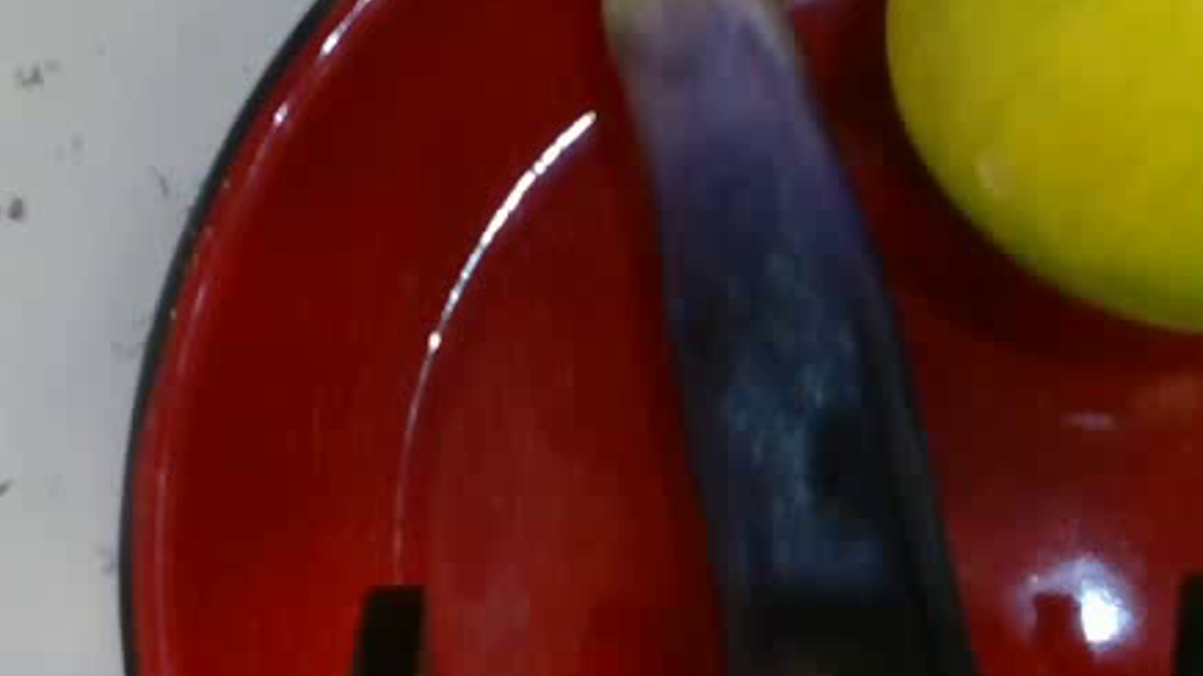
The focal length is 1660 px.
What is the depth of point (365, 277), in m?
0.261
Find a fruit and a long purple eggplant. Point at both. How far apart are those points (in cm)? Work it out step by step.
Fruit: pixel (1146, 15), depth ~ 19.0 cm
Long purple eggplant: pixel (787, 373), depth ~ 22.2 cm
Difference in the image plane ~ 5.4 cm
Depth difference = 22.2 - 19.0 = 3.2 cm
Straight-line distance = sqrt(difference in the image plane**2 + depth difference**2) = sqrt(5.4**2 + 3.2**2) = 6.3 cm
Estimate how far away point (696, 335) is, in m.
0.229
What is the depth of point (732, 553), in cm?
22.2
